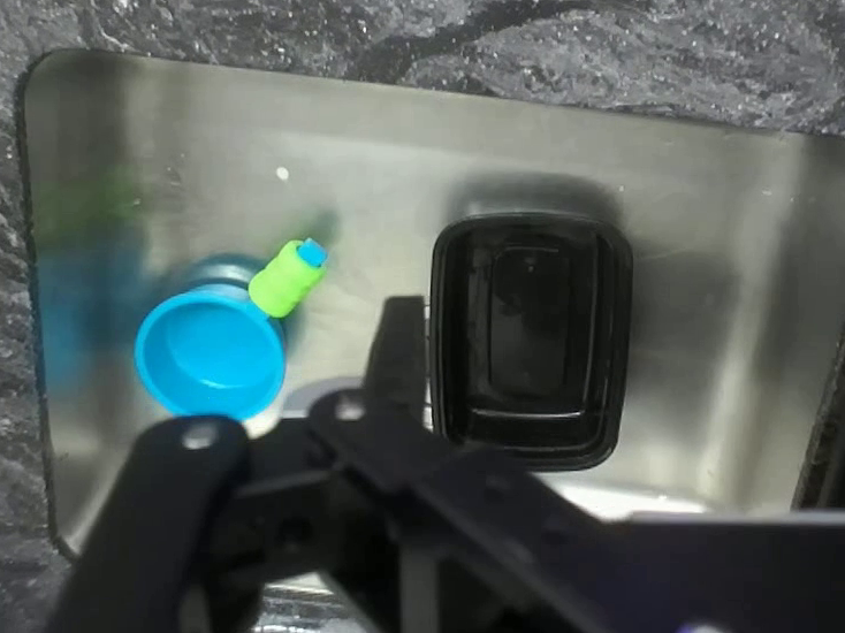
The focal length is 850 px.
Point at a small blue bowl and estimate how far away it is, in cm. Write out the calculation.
Pixel: (210, 341)
Edges: (135, 351), (283, 351)
Size in the image = 283 - 135 = 148 px
Physical size ≈ 11.6 cm
Distance = focal length · physical size / size in the image = 850 · 11.6 / 148 = 66.6 cm
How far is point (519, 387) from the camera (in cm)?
72.3
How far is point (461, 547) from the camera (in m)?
0.089
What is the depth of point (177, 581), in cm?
8.3
